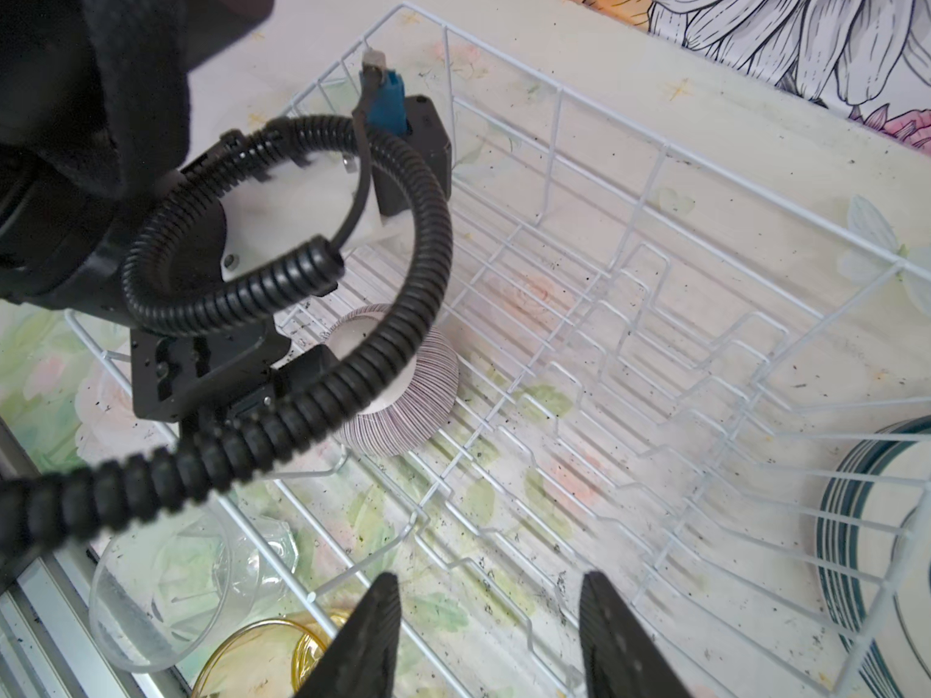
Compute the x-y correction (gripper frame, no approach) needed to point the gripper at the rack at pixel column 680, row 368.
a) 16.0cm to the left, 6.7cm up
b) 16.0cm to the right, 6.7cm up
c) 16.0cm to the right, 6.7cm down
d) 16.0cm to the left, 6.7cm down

c)

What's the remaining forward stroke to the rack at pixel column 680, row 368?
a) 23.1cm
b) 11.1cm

a)

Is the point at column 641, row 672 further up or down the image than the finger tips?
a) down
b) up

a)

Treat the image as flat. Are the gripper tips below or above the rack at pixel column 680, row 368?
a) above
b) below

b)

